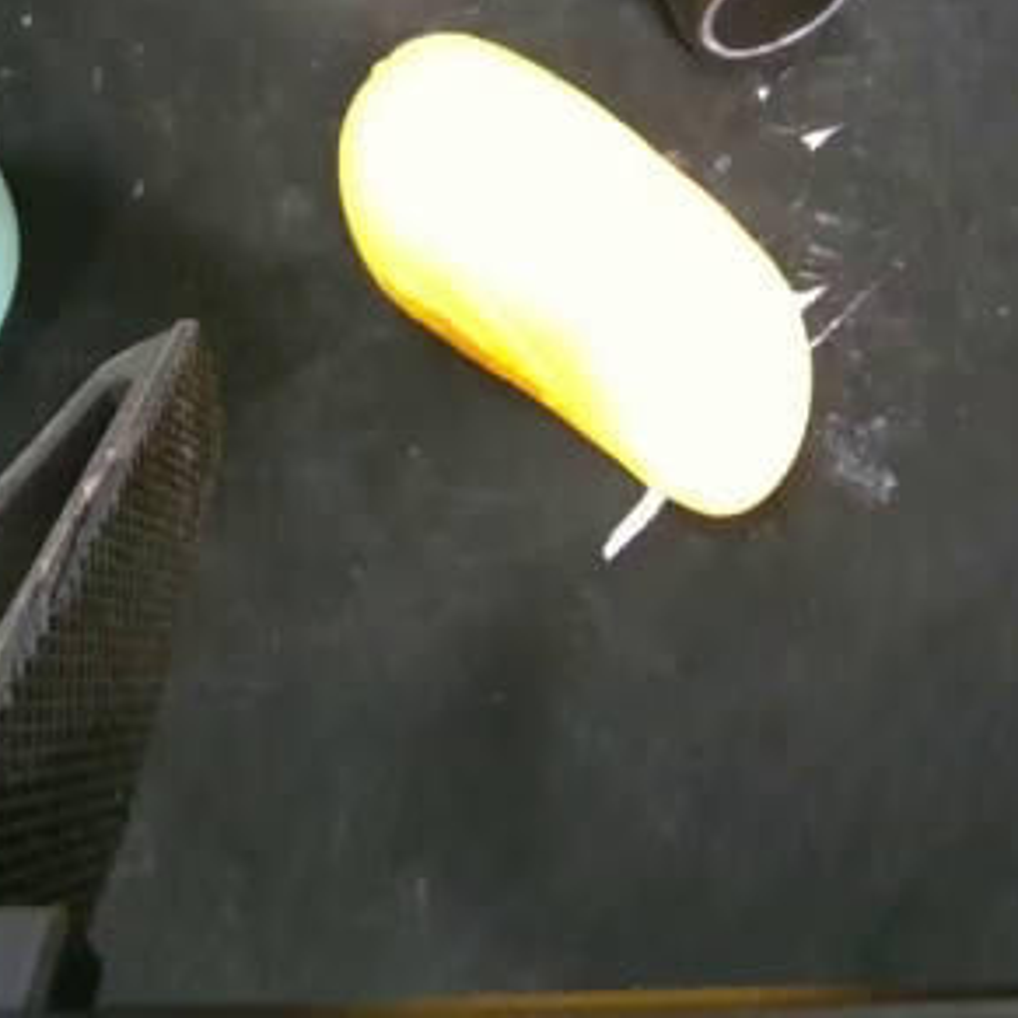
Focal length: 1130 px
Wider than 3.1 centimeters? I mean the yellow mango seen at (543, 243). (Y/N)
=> Y.
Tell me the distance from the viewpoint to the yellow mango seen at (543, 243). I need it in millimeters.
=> The camera is 222 millimeters from the yellow mango seen at (543, 243).
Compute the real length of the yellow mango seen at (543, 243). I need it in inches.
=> That's around 4.5 inches.
